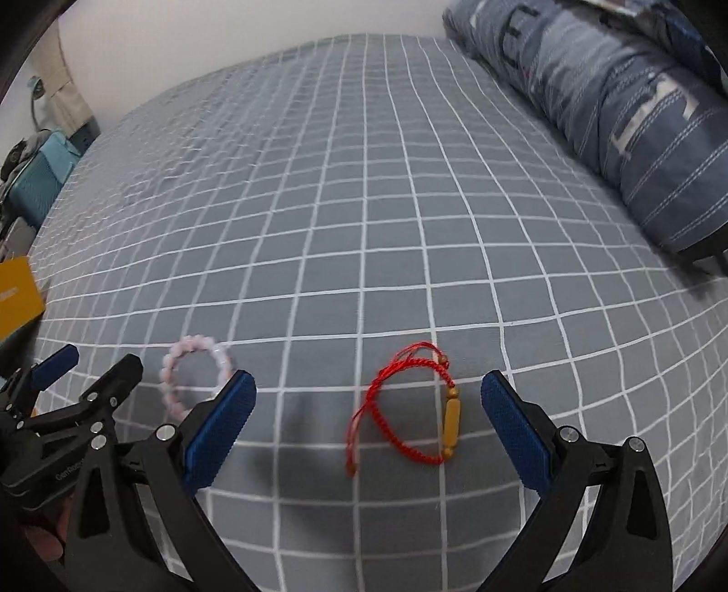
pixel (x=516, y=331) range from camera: 0.176 m
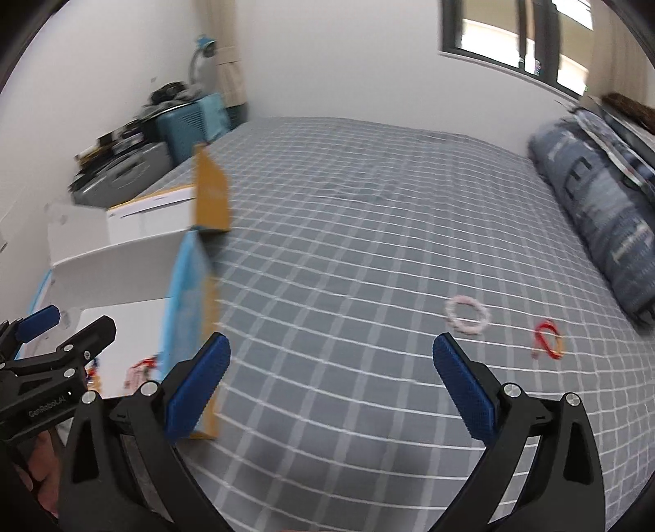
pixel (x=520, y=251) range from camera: 0.451 m
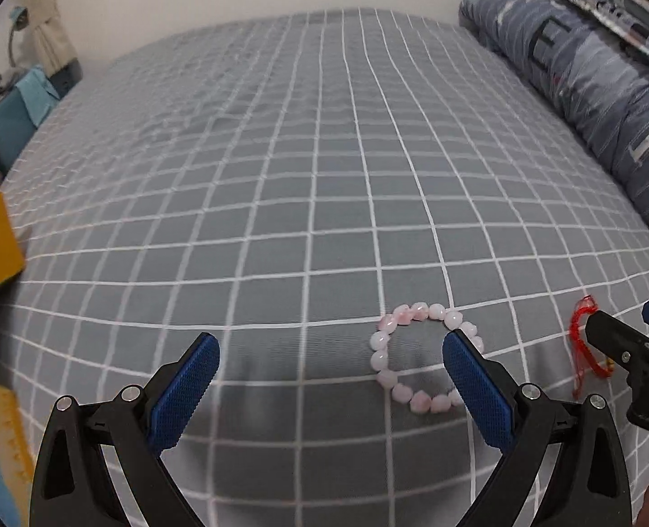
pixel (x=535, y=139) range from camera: 0.315 m
